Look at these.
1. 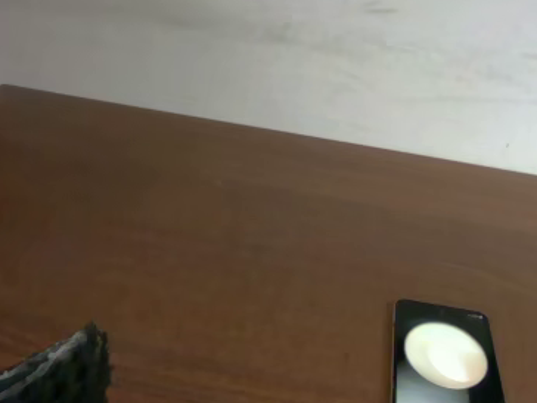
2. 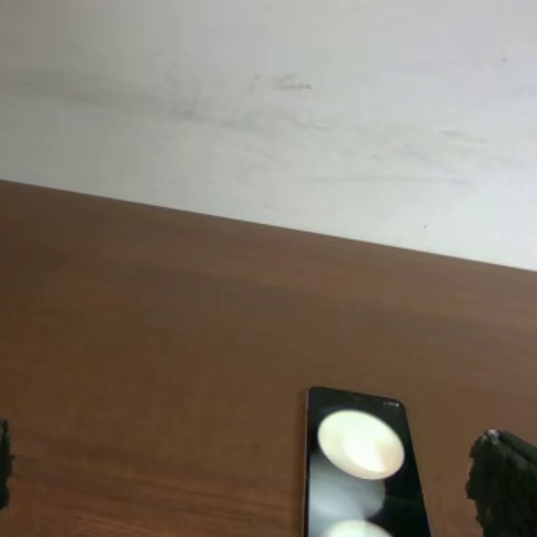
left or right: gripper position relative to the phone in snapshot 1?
Left
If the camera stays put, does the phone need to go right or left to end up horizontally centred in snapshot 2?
Left
